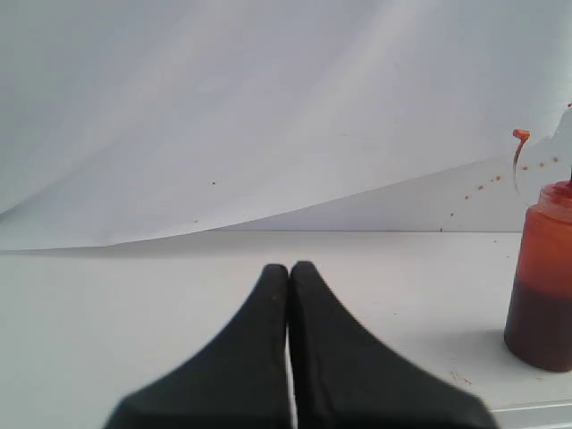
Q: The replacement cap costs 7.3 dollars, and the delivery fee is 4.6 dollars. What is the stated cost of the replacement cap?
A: The replacement cap costs 7.3 dollars.
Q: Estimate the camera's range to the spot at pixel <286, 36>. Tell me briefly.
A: The spot at pixel <286, 36> sits about 22.2 inches away.
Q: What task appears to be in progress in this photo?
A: Unclear, possibly approaching a container
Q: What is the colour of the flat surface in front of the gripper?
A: The flat surface is white.
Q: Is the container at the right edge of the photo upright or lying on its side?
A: Upright
